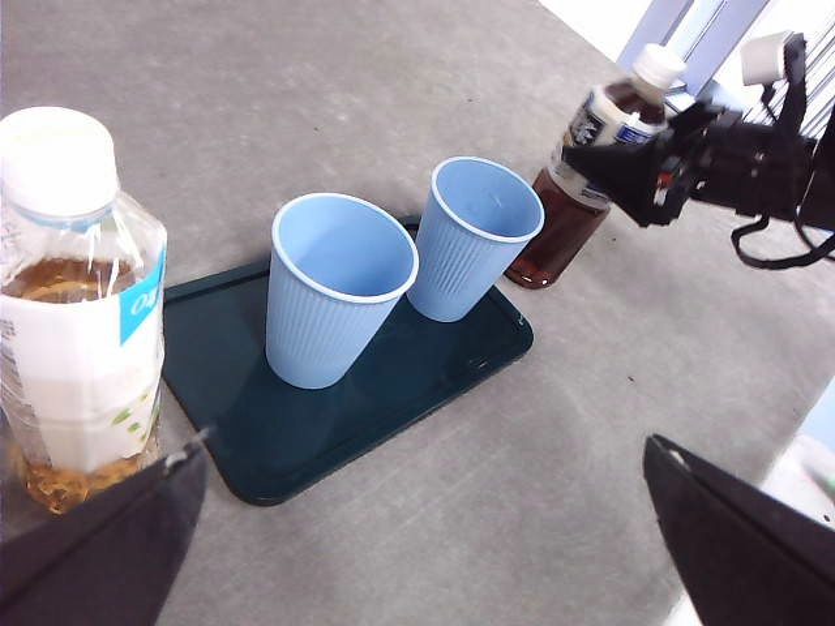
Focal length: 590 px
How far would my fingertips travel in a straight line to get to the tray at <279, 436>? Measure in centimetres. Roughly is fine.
26 centimetres
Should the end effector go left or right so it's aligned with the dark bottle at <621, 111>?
Right
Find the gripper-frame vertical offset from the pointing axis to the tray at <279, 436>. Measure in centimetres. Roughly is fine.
Down: 13 centimetres
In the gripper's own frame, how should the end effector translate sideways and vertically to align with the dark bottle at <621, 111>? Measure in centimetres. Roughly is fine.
Right: 13 centimetres; up: 6 centimetres
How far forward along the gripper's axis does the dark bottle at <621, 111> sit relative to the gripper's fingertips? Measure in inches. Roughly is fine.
13 inches
